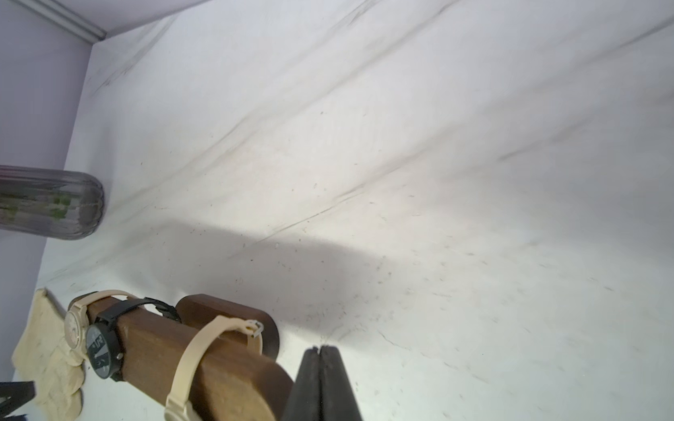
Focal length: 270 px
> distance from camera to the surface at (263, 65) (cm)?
Roughly 29.6 cm from the viewpoint.
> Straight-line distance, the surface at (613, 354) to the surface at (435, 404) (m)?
They're about 0.099 m apart.
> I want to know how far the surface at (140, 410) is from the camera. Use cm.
Depth: 30.5 cm.
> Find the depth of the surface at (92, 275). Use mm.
Close to 396 mm.
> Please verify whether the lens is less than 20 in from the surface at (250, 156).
Yes
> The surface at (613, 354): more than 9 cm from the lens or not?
Yes
